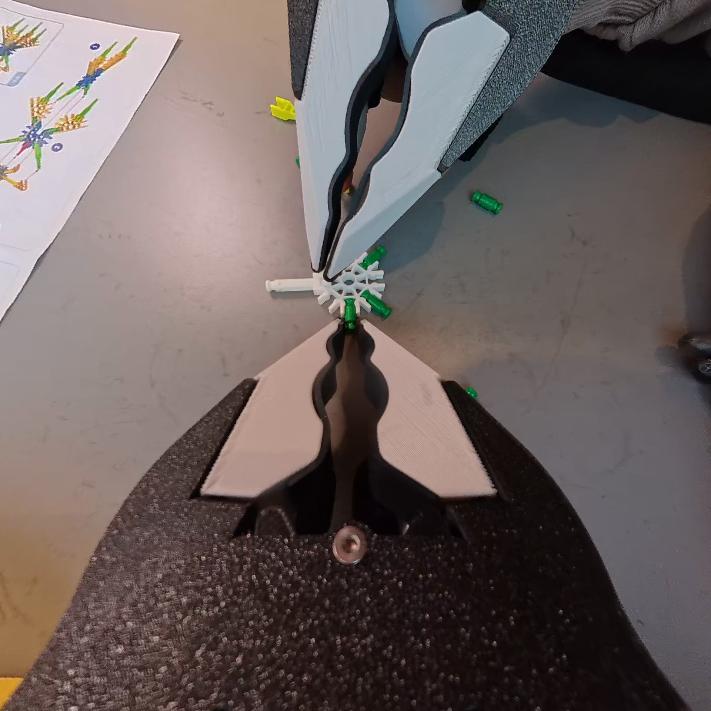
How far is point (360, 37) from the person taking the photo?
10.1 cm

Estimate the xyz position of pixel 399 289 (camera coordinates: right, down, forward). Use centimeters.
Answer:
(2.4, -3.6, 16.1)

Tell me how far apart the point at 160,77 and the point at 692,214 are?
0.347 meters

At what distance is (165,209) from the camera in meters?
0.174

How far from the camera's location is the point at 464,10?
0.094 metres

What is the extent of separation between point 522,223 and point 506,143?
0.196 feet

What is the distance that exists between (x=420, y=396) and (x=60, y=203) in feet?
0.760

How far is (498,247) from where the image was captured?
0.554 feet

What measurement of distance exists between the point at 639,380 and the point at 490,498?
0.141m

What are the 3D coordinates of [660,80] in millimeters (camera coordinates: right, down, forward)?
(191, -172, 187)

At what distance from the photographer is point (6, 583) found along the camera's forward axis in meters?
0.123

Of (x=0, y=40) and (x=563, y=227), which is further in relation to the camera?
(x=0, y=40)

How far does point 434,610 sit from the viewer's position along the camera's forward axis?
0.045m

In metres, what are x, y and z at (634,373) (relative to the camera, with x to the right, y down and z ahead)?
(0.139, 0.009, 0.149)

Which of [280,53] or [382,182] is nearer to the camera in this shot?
[382,182]

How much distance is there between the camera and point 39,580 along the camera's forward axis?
0.404 feet

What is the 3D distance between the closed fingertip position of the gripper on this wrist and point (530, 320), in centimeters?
9.2

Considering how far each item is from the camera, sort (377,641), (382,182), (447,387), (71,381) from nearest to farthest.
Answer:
(377,641) → (447,387) → (382,182) → (71,381)

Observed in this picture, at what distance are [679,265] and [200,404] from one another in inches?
10.49

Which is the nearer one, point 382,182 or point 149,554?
point 149,554

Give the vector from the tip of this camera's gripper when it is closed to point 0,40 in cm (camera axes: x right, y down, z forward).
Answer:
(-24.8, -20.5, 5.5)

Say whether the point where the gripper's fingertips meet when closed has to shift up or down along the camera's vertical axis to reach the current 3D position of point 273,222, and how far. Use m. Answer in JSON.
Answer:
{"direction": "up", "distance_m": 0.063}

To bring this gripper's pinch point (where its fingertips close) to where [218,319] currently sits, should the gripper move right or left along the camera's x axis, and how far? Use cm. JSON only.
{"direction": "left", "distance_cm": 7.2}

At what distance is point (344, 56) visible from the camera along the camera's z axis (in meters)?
0.104

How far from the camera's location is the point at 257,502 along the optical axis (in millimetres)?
63

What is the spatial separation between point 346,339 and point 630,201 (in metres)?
0.189

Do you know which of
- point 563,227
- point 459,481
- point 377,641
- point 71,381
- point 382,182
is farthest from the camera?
point 563,227
